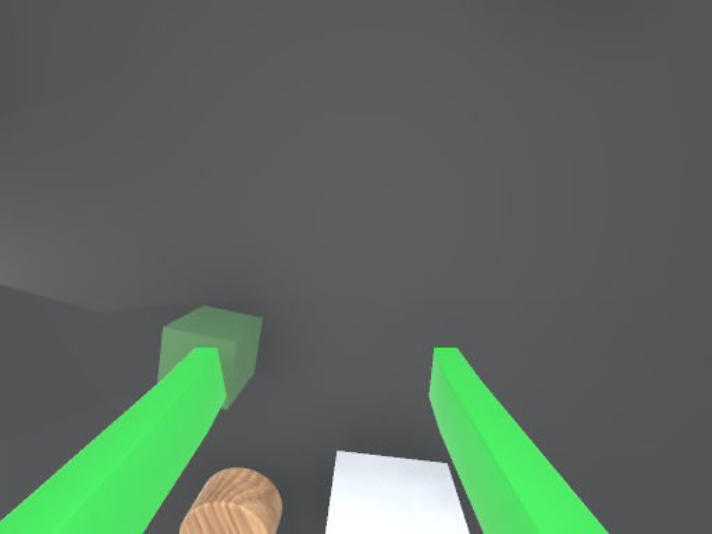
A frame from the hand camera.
Operator: What's the range from the camera to the cylinder at [235, 505]?
Robot: 0.133 metres
Operator: How far does the block at [219, 333] lie from the point of view of this shot?
Robot: 0.117 metres
Operator: From this vantage point, how far off is pixel [416, 209]?
Robot: 0.129 metres
Operator: Is the separation between pixel [181, 497] and the camera under 0.4 metres? Yes or no?
Robot: yes
Operator: So how far is the cylinder at [235, 505] from the block at [219, 333]?
Robot: 0.081 metres
